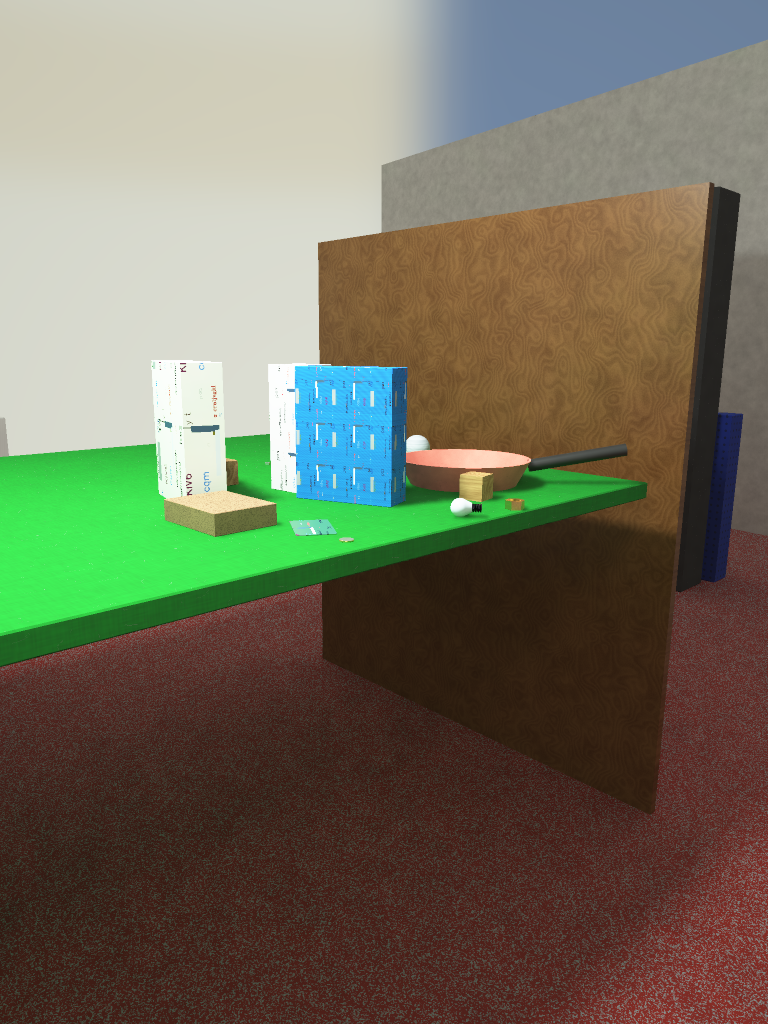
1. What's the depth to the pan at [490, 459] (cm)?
about 143.1 cm
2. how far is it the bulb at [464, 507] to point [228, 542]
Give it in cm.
about 33.8 cm
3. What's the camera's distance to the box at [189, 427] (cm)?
about 106.6 cm
